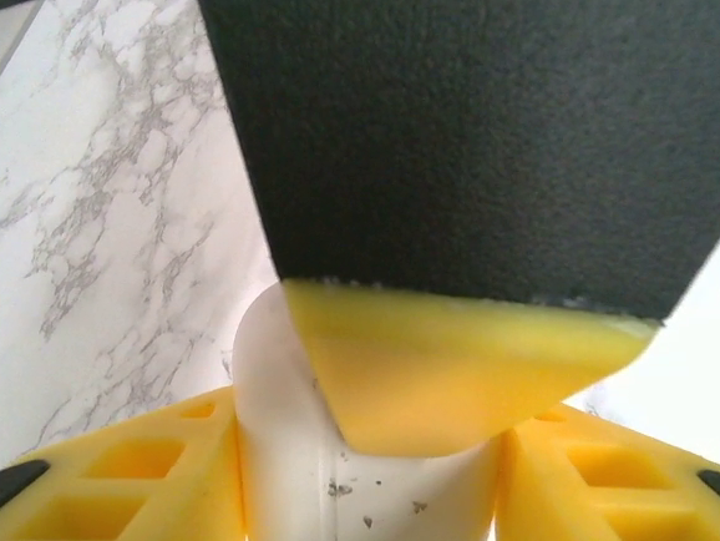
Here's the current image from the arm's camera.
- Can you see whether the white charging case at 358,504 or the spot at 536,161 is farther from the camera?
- The white charging case at 358,504 sits farther back.
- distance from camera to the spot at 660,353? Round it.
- About 28 centimeters from the camera.
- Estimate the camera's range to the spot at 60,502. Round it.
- Looks like 5 centimeters.
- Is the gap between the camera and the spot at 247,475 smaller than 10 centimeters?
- Yes.
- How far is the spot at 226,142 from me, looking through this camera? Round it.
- Around 38 centimeters.
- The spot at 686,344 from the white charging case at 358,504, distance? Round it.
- Looks like 28 centimeters.
